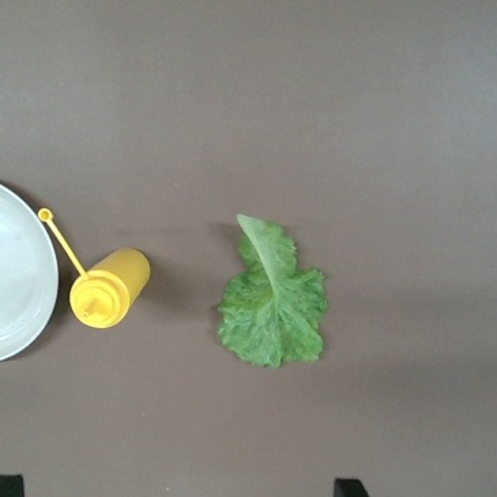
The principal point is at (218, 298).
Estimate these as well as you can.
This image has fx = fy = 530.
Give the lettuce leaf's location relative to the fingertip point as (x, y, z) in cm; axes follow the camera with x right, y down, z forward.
(6.8, -5.4, 37.4)

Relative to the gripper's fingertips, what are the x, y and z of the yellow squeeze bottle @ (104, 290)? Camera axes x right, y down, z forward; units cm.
(-7.7, -6.6, 24.3)

